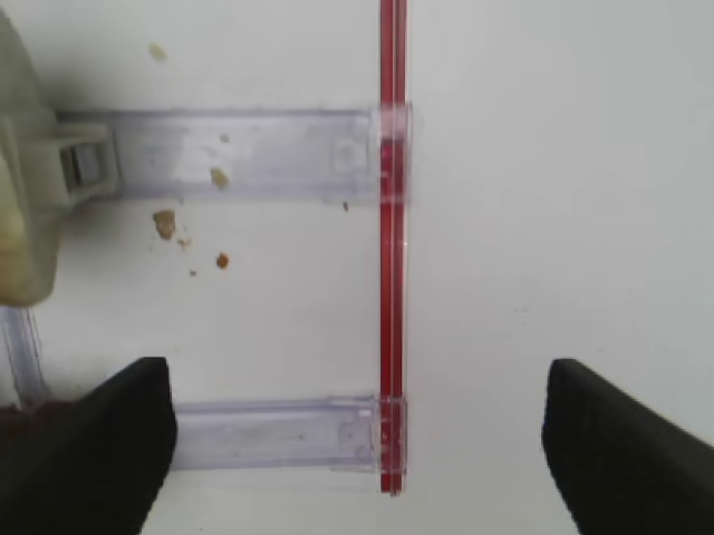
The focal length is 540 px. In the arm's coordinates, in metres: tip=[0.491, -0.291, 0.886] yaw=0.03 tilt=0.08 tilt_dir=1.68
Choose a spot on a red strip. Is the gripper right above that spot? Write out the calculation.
Red strip: at (391, 222)
Spot straight below the gripper: (359, 244)
Offset right in the image: about 0.013 m
Offset up in the image: about 0.011 m
Image right, in the arm's axes = (cos(yaw), sin(yaw)) = (cos(0.03), sin(0.03)) = (1.000, 0.030)
Image up, in the arm's axes = (-sin(yaw), cos(yaw)) = (-0.030, 1.000)
Move = offset right * image right + offset up * image up = 0.013 * (1.000, 0.030) + 0.011 * (-0.030, 1.000) = (0.013, 0.011) m
New position = tip + move = (0.491, -0.291) + (0.013, 0.011) = (0.504, -0.280) m
Distance to move = sqrt(0.013^2 + 0.011^2) = 0.017 m
Lined up (within 0.02 m)? 0.017 < 0.02, so yes
